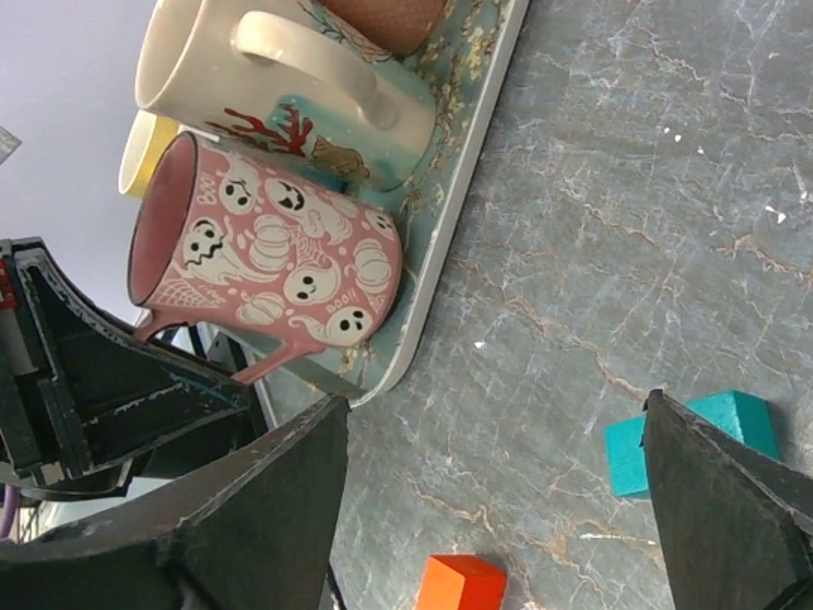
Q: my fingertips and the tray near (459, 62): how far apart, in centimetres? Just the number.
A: 29.2
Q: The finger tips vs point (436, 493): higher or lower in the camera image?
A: higher
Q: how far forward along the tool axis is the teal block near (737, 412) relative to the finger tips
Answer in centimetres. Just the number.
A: 2.5
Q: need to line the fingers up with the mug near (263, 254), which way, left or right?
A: left
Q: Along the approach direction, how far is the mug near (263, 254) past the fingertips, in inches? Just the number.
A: 5.4
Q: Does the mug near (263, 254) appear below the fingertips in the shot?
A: no
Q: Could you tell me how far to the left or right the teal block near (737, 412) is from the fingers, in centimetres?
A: right 7.3
